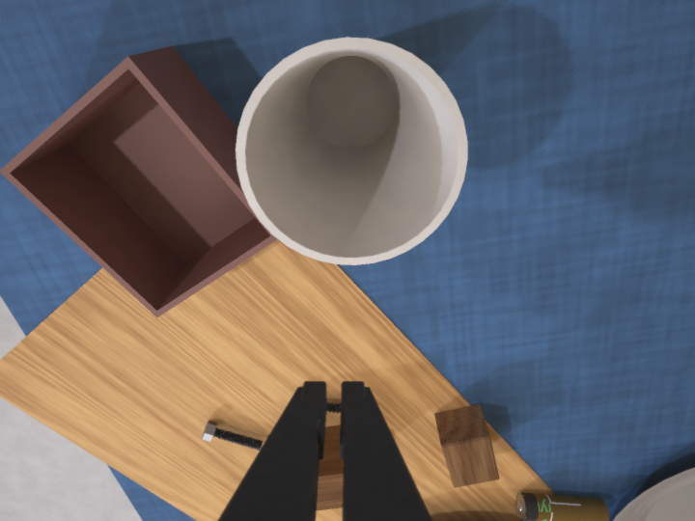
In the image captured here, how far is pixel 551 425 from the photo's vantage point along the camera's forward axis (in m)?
0.360

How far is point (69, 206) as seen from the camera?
0.752 feet

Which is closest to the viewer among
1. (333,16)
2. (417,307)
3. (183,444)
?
(333,16)

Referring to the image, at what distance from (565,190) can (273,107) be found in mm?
182

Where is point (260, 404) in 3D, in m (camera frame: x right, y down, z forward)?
(-0.065, 0.108, 0.350)

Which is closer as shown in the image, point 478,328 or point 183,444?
point 478,328

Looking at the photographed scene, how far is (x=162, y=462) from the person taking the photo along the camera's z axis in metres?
0.381

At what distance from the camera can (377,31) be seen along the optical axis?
0.755 feet

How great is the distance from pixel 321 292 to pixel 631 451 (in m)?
0.286

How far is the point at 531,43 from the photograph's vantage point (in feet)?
0.763

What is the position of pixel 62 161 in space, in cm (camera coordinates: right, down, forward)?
(-14.7, -5.1, 24.2)

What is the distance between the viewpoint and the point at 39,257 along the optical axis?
29.1cm

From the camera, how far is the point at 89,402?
0.349 metres

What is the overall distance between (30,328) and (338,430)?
227mm

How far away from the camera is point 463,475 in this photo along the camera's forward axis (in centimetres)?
34.0

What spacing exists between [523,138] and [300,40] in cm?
12.9

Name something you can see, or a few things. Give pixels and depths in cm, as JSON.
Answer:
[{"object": "bin", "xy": [146, 180], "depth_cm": 26.3}, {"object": "bolt", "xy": [230, 436], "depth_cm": 35.4}, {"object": "battery", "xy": [560, 507], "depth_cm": 38.2}, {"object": "block", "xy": [466, 446], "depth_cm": 32.5}, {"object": "cup", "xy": [351, 150], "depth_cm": 25.0}]

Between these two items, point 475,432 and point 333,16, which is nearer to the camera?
point 333,16
